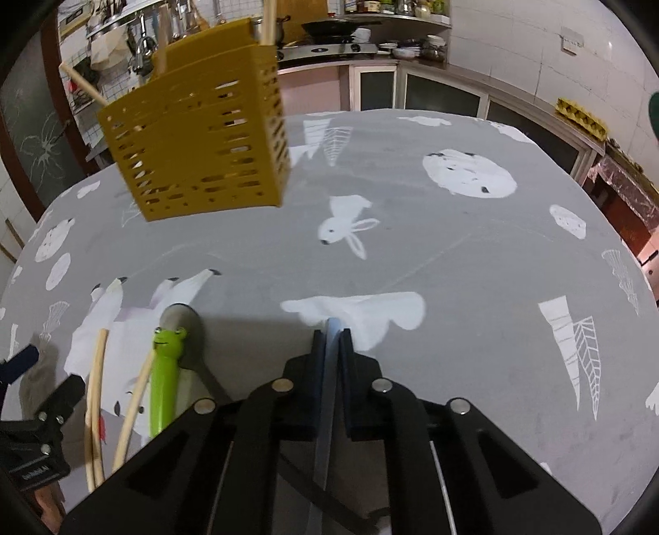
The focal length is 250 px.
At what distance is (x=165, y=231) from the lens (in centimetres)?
19.6

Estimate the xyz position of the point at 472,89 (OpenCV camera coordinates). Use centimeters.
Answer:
(63.0, -80.2, 77.5)

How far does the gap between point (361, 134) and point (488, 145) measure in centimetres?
18.2

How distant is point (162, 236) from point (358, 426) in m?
0.218

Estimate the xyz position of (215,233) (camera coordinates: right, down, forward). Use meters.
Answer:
(-0.091, -0.029, 0.186)

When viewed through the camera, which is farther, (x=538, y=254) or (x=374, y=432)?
(x=538, y=254)

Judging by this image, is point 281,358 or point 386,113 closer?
point 281,358

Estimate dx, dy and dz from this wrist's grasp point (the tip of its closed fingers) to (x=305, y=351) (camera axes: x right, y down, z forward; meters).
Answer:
(-0.014, 0.006, -0.001)

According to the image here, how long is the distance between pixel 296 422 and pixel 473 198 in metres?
0.222

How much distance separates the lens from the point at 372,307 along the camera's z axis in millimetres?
141

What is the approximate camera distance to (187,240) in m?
0.184

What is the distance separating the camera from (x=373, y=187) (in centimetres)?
20.8

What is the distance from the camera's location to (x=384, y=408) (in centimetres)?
6.8

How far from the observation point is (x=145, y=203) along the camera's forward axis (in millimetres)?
194

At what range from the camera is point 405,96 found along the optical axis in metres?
1.120

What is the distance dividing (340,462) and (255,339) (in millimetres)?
79

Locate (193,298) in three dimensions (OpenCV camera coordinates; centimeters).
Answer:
(-9.1, 1.9, 15.0)

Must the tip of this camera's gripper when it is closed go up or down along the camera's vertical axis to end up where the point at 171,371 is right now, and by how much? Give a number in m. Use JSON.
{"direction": "down", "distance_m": 0.018}

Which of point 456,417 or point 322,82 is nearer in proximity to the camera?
point 456,417

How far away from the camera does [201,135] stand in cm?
15.1

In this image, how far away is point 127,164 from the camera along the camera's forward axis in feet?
0.514

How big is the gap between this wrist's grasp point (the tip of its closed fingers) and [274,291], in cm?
4.7

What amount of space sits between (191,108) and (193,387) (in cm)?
18.1

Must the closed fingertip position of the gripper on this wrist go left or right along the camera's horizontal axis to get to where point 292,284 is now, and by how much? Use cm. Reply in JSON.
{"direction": "left", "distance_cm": 2.4}

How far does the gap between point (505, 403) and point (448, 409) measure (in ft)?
0.252

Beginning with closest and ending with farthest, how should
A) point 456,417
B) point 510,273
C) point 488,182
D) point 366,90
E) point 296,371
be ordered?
point 456,417, point 296,371, point 510,273, point 488,182, point 366,90

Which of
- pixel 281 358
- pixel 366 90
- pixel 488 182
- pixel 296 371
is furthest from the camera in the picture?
pixel 366 90
